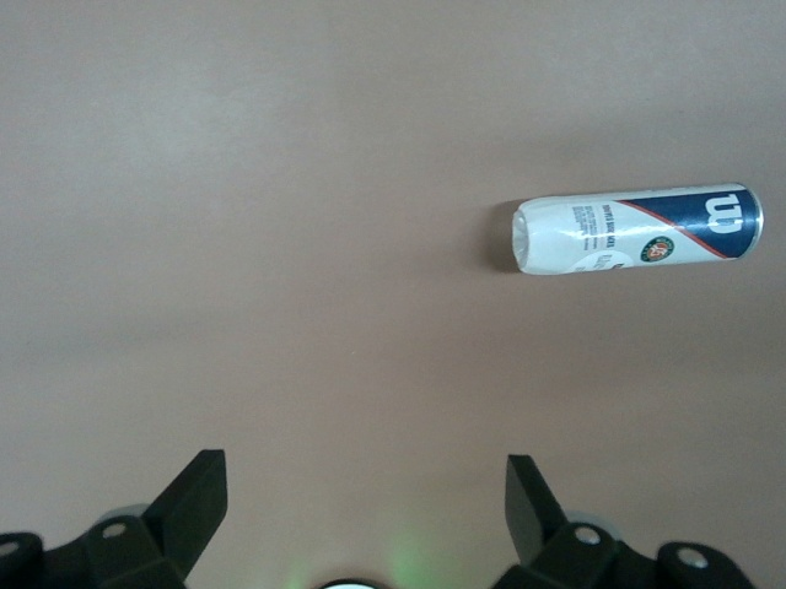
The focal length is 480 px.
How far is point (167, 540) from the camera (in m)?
0.11
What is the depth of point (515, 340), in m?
0.54
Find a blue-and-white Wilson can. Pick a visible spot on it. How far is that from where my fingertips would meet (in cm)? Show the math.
Where the fingertips would meet: at (366, 479), depth ≈ 16.4 cm
Blue-and-white Wilson can: at (703, 223), depth ≈ 42.8 cm
Forward = object depth - fingertip depth = 42.8 - 16.4 = 26.4 cm
Right of the fingertips ≈ 28.8 cm
Down from the fingertips ≈ -13.1 cm
Total distance = √(forward² + right² + down²) = √(26.4² + 28.8² + (-13.1)²) = 41.2 cm
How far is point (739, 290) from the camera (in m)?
0.53
